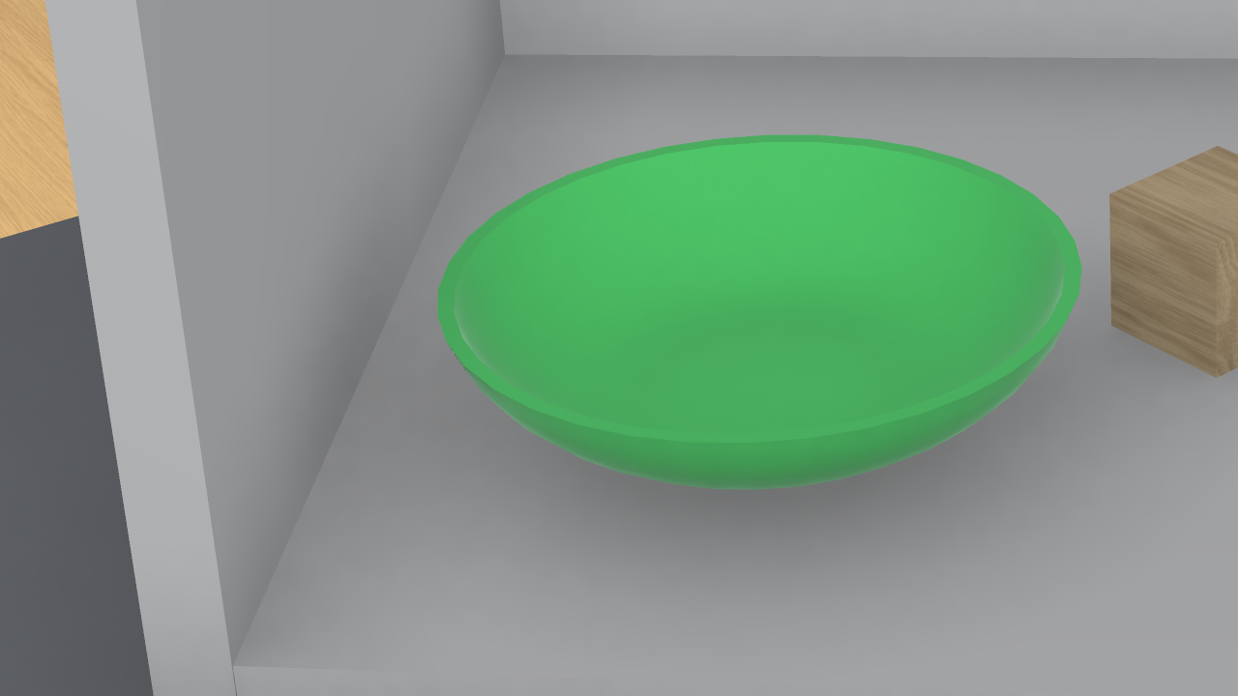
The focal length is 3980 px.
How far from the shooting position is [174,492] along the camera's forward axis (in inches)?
25.36

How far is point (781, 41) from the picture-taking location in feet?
2.788

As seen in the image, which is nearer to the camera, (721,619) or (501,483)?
(721,619)

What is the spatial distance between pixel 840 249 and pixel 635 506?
0.083 m

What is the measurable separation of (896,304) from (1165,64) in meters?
0.124

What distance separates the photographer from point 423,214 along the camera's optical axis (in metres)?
0.789

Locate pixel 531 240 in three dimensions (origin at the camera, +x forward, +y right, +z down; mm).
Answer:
(741, -16, -20)

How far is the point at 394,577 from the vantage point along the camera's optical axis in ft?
2.232

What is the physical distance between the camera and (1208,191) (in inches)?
28.47

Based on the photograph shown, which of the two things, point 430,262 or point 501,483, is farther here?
point 430,262

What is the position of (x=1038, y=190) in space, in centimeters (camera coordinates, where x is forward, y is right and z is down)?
(78.8, 8.3, -3.1)

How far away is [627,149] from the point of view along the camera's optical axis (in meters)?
0.818

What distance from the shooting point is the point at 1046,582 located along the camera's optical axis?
0.664 metres

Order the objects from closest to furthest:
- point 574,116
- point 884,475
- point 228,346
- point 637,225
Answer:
1. point 228,346
2. point 884,475
3. point 637,225
4. point 574,116

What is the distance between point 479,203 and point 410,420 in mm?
86

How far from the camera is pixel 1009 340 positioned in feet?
2.340

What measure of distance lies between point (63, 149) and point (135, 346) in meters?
2.246
